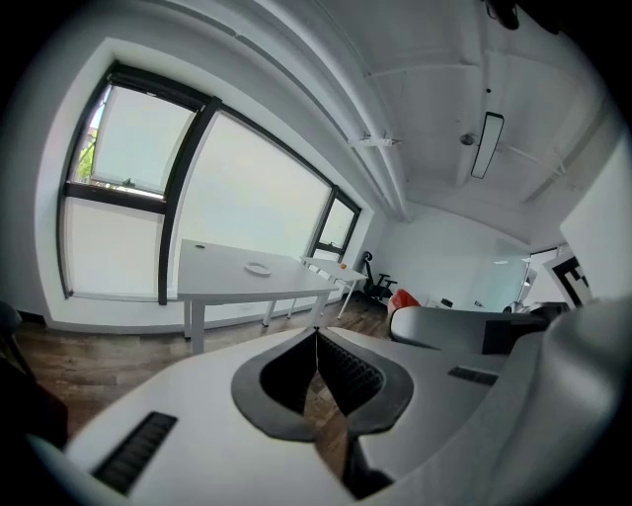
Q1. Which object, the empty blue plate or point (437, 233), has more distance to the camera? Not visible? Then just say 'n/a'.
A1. n/a

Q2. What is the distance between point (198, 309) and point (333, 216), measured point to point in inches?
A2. 75.3

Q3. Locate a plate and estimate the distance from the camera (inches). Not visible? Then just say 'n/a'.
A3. (257, 268), 29.5 inches

